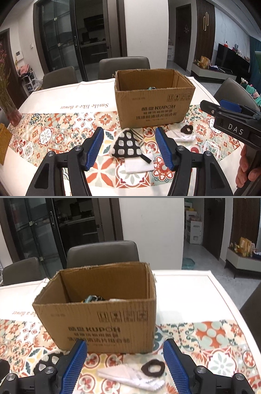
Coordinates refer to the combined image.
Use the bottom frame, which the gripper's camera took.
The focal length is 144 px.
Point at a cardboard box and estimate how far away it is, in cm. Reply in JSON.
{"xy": [99, 320], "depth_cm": 23.9}
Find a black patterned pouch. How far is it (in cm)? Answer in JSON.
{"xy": [46, 361], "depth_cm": 25.2}
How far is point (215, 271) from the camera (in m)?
1.966
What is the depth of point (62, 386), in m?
0.065
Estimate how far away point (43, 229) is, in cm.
134.2
